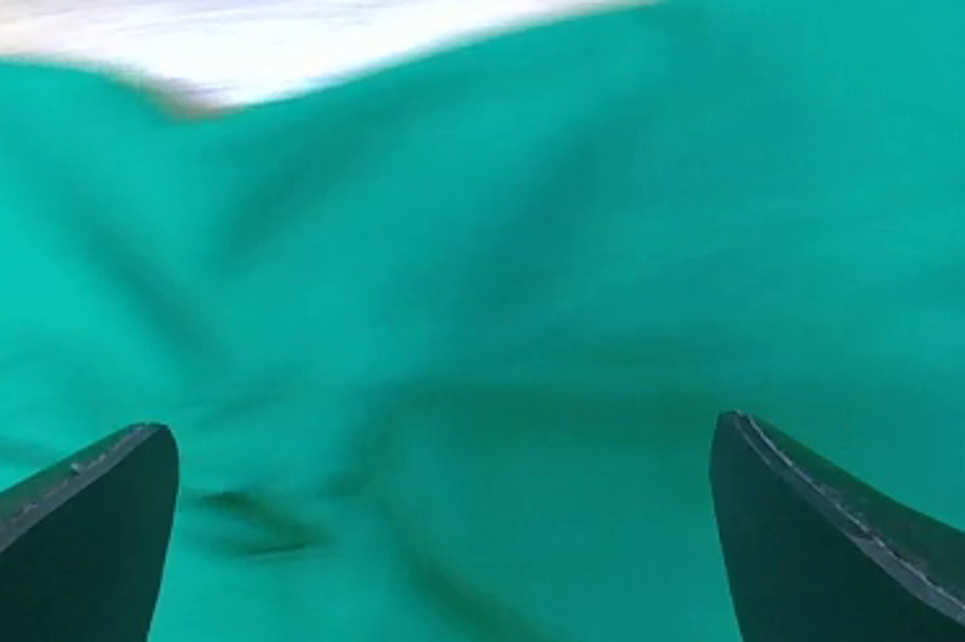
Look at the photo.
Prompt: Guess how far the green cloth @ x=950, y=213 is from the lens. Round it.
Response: 18 centimetres

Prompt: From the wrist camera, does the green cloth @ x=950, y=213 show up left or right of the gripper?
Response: right

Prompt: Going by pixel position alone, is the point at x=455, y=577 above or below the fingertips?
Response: below

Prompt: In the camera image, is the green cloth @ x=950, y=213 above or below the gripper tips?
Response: above

